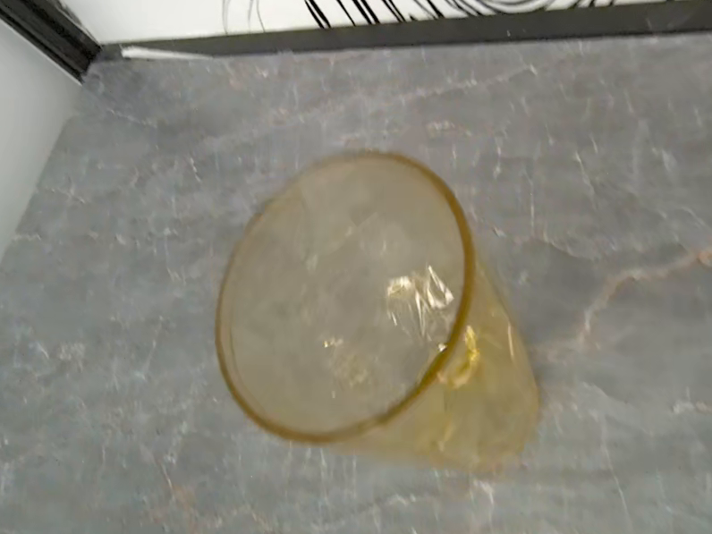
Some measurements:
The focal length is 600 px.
Q1. distance from camera to pixel <462, 251>, in millimeters? No need to be exact.
A1. 160 mm

Q2. distance pixel <26, 512> and pixel <366, 117>
Use millimeters. No need to be exact.
A2. 320 mm

Q3. Quick one: pixel <166, 300> nearer the lens than pixel <459, 132>?
A3. no

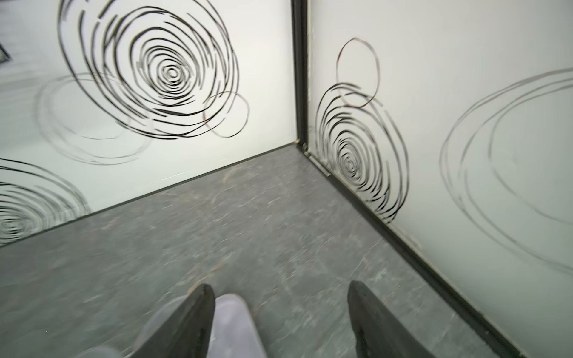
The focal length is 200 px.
Q4. distance from camera to pixel <297, 325>, in millimeters? No need to be exact.
A4. 277 mm

Q5. distance pixel <119, 304> and pixel <297, 325>
Use millimeters. No need to be exact.
A5. 288 mm

Q6. Quick one: pixel <111, 49> nearer the lens than pixel <119, 304>?
A6. no

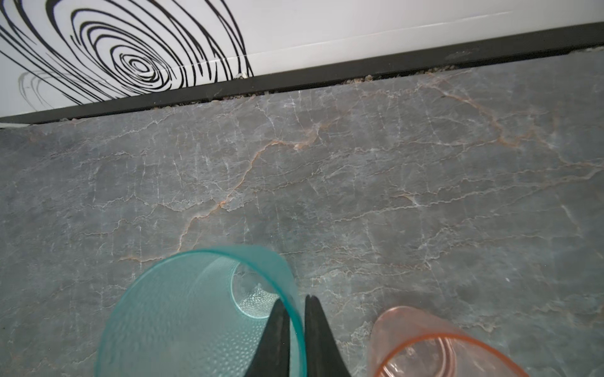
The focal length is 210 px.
Q7. distance from camera to pixel <427, 263>, in millimeters? No need to be exact.
A7. 168 mm

Q8. distance pixel <478, 365> and pixel <75, 123>
Use millimeters. No need to be exact.
A8. 514 mm

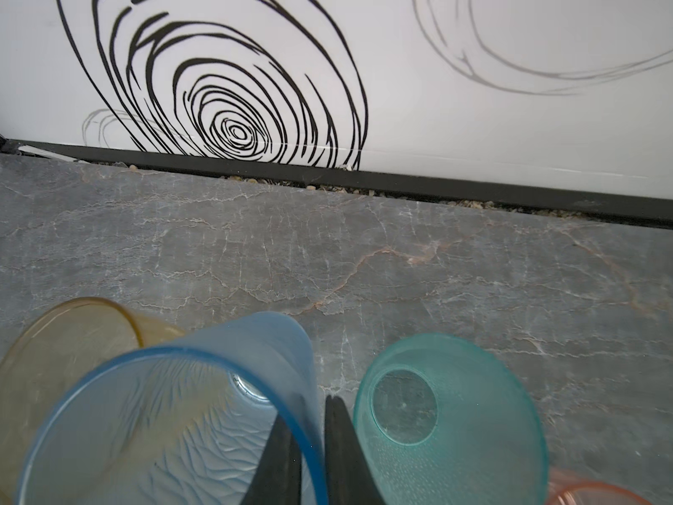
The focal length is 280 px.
Q9. distance from camera to pixel <73, 48>, in millimeters? No need to be exact.
A9. 264 mm

Q10. distance pixel <566, 54> and pixel <404, 35>
Use millimeters. No need to be exact.
A10. 108 mm

